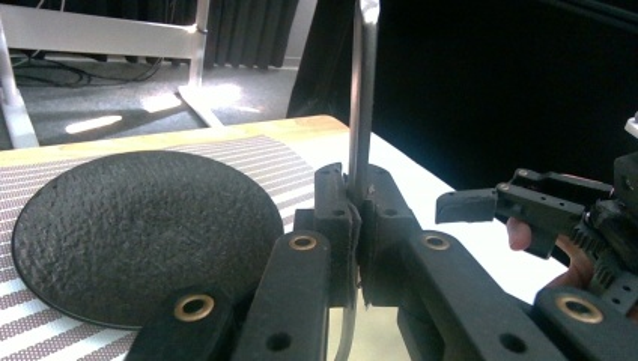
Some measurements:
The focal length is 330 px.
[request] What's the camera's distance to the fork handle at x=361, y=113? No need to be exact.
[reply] 0.08m.
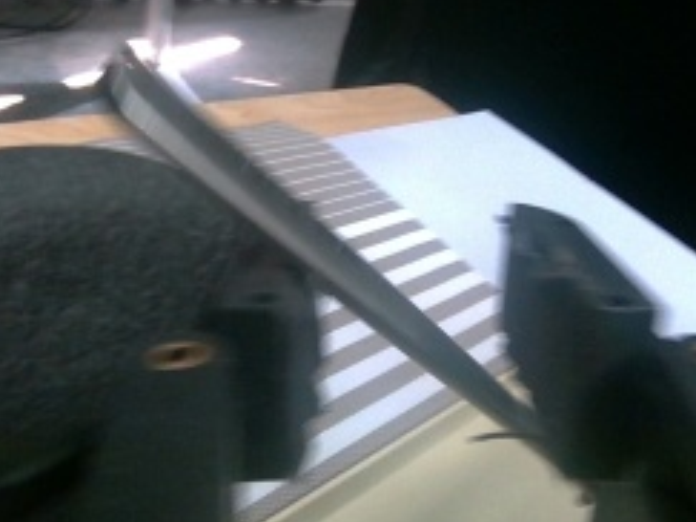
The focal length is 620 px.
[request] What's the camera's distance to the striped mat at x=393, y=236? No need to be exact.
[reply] 0.40m.
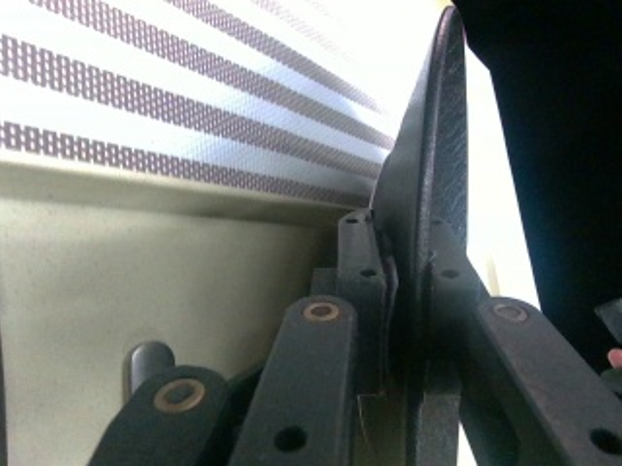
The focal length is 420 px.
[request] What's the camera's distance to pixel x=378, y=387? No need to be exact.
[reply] 0.08m.
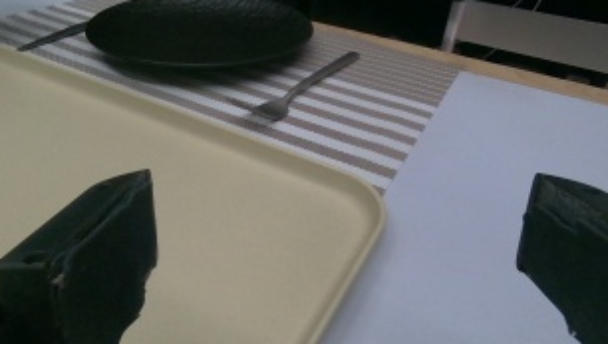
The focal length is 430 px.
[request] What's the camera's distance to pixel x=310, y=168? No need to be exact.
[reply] 0.25m.
